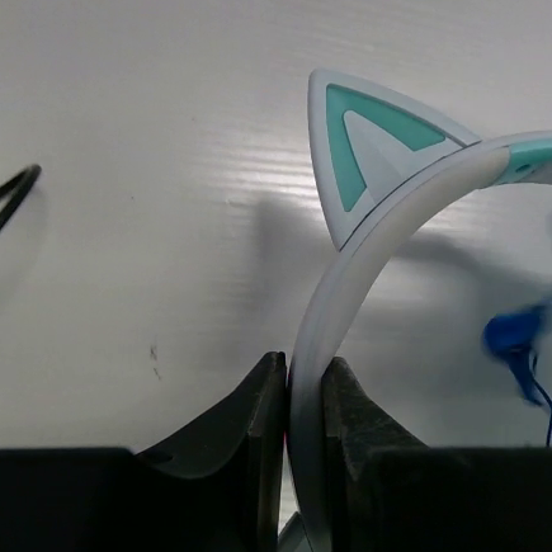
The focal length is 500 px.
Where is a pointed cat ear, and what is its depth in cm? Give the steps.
Pixel: (373, 137)
Edges: (313, 71), (401, 183)
Apparent span = √((401 - 313)² + (183 - 71)²) = 142 px
Physical span ≈ 3.6 cm
Depth = focal length × physical span / apparent span = 500 × 3.6 / 142 = 12.7 cm
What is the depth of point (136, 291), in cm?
18.9
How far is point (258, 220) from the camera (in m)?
0.200
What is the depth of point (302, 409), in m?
0.125
